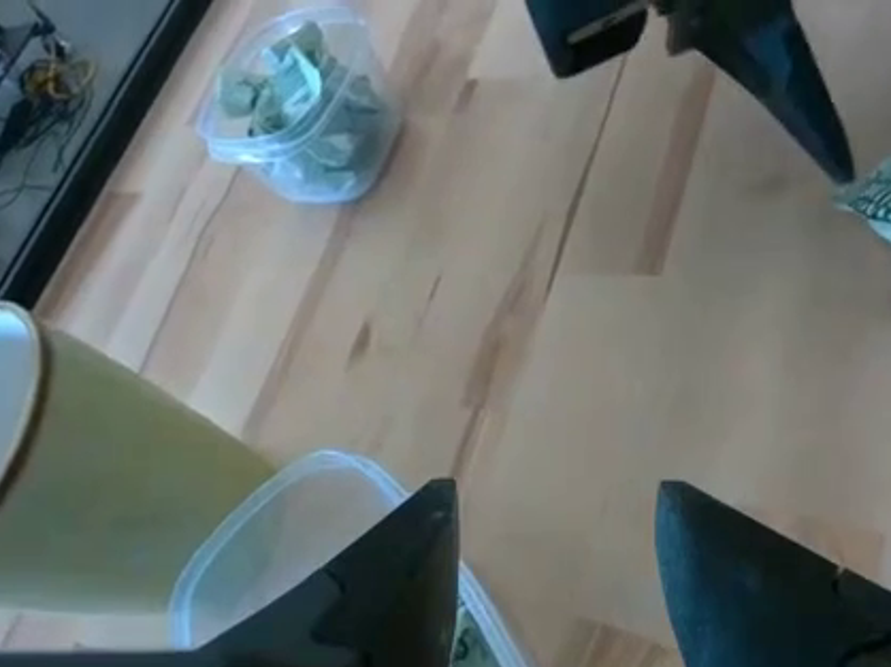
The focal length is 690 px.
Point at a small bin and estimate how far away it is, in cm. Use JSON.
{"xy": [299, 120], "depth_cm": 31.2}
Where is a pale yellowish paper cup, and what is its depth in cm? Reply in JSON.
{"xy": [33, 489], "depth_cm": 19.2}
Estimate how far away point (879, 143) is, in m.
0.247
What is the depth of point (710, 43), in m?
0.221
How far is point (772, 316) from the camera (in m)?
0.237
